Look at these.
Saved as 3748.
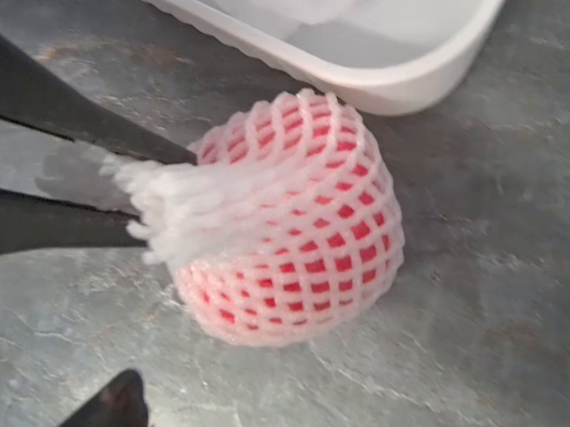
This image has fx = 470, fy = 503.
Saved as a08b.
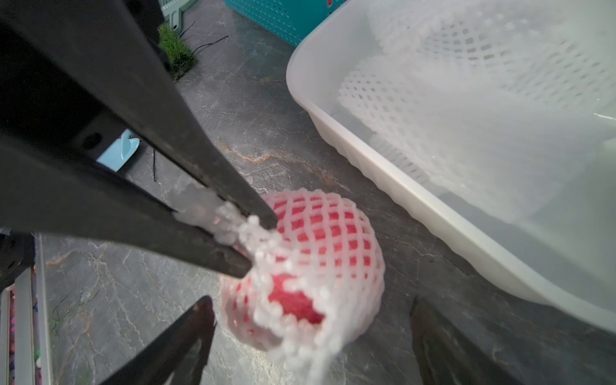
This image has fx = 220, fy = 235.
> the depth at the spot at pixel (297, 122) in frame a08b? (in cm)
Around 23.6 cm.
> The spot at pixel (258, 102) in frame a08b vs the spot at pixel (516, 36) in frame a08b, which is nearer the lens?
The closer one is the spot at pixel (516, 36) in frame a08b.
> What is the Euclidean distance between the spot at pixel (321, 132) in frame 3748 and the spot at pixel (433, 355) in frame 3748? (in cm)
About 10.5 cm, straight-line.
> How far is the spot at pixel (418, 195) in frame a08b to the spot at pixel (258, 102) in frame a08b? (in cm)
About 22.5 cm.
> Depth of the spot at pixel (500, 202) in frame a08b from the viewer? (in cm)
Its depth is about 14.7 cm.
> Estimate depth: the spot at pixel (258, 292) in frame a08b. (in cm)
It's roughly 8.4 cm from the lens.
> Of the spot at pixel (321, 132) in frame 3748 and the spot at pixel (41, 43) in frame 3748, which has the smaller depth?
It looks like the spot at pixel (321, 132) in frame 3748 is nearer.
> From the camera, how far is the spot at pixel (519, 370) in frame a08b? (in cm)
Roughly 11.7 cm from the viewpoint.
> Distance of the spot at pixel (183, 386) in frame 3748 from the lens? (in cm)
About 23.5 cm.
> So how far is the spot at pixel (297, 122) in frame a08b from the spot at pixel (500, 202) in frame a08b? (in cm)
Best guess: 18.5 cm.
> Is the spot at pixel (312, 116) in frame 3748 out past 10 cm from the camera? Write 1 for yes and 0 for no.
1
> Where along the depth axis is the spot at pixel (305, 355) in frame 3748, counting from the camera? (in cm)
Around 21.8 cm.
